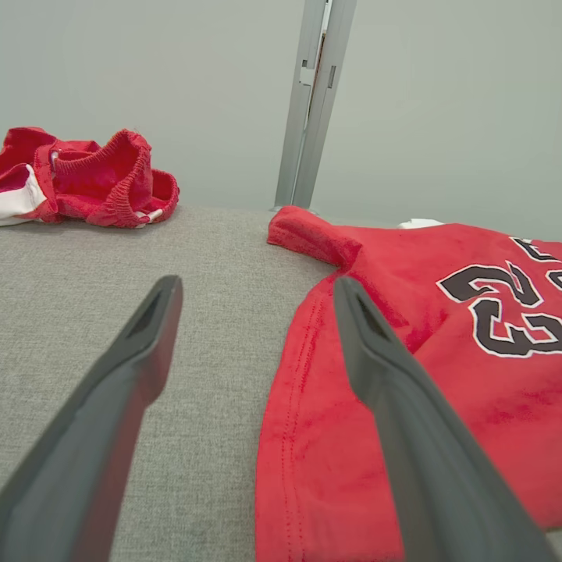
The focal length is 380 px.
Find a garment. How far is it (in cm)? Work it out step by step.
Location: (49, 180)
Endpoints: (63, 140), (63, 219)
Span in the image = 219 - 140 = 79 px
Real span ≈ 7.1 cm
Depth = focal length · real span / span in the image = 380 · 7.1 / 79 = 34.2 cm
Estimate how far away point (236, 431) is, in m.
0.20
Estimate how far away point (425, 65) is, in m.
0.63
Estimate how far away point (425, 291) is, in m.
0.29
